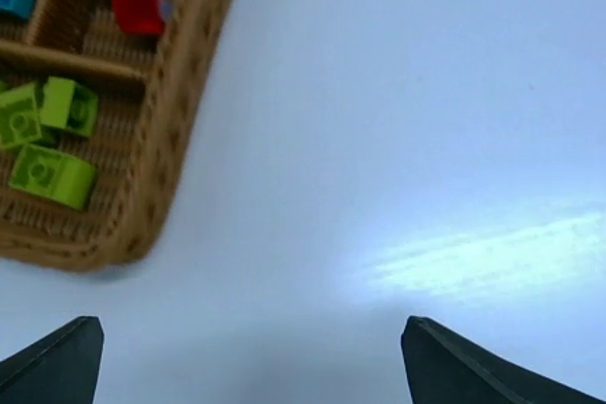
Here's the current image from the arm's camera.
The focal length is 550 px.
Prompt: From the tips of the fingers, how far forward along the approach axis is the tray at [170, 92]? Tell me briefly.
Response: Estimated 7.7 in.

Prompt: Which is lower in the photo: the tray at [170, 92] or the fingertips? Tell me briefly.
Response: In the photo, the fingertips appear lower than the tray at [170, 92].

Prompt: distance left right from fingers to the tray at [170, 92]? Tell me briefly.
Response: My estimate is 1.9 in left.

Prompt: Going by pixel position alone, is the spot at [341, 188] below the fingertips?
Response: No.

